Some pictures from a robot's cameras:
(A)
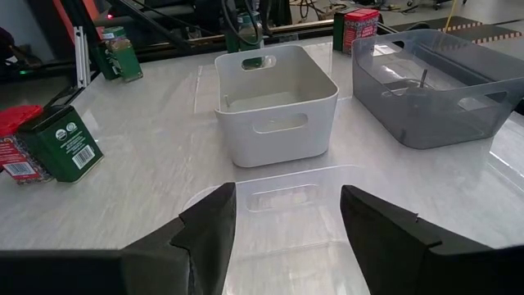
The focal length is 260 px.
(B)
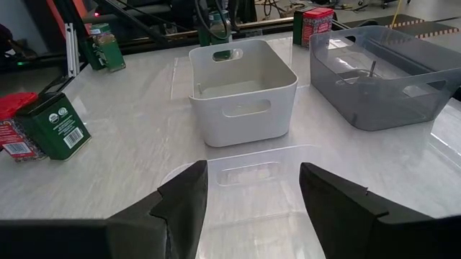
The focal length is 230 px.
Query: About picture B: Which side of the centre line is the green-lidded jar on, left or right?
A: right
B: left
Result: B
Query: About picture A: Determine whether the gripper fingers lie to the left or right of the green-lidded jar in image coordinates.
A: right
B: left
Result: A
